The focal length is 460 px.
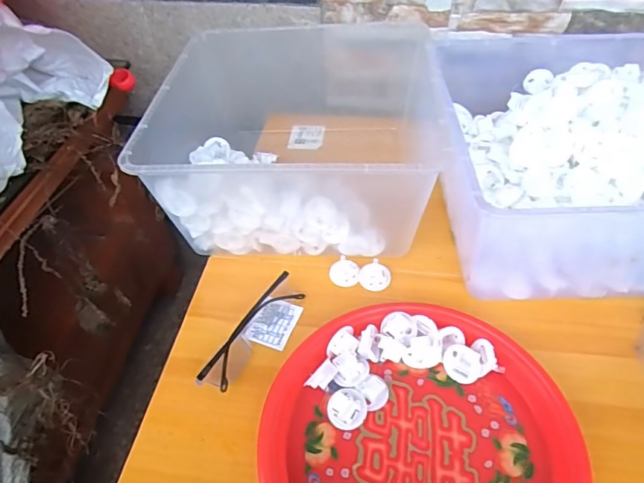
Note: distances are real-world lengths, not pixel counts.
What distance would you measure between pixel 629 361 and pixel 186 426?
392 mm

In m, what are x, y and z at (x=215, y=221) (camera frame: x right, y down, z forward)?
(-0.110, -0.020, 0.477)

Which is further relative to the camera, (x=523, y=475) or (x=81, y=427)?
(x=81, y=427)

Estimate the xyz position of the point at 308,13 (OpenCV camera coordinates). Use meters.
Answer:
(-0.019, -0.330, 0.669)

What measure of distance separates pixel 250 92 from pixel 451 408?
0.549 m

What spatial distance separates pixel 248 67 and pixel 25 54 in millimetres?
296

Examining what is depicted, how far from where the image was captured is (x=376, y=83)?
2.327ft

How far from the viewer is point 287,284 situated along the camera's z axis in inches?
18.86

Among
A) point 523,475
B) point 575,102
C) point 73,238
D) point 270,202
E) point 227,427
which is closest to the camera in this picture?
point 523,475

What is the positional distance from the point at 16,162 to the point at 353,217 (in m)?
0.384

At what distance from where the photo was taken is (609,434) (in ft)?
1.221

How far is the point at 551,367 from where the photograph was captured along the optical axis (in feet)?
1.363

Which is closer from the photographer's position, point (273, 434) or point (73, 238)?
point (273, 434)

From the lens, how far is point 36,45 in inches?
24.29

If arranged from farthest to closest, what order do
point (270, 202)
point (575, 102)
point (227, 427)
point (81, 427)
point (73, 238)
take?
1. point (81, 427)
2. point (73, 238)
3. point (575, 102)
4. point (270, 202)
5. point (227, 427)

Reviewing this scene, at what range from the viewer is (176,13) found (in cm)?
70.3

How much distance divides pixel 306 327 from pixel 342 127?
341 millimetres

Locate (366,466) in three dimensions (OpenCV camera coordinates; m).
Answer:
(0.035, 0.176, 0.361)

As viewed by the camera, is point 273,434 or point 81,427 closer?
point 273,434

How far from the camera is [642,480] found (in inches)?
13.73

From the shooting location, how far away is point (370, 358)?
0.414m

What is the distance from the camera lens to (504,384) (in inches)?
15.65

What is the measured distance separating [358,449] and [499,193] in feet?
0.985
